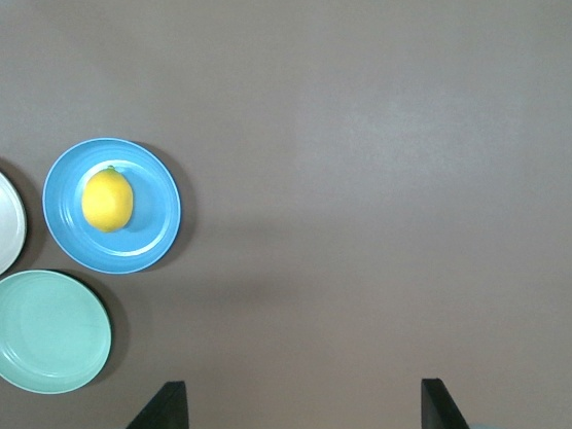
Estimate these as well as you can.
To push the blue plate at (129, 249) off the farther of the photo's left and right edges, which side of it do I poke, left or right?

left

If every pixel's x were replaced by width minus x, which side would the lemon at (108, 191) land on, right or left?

right

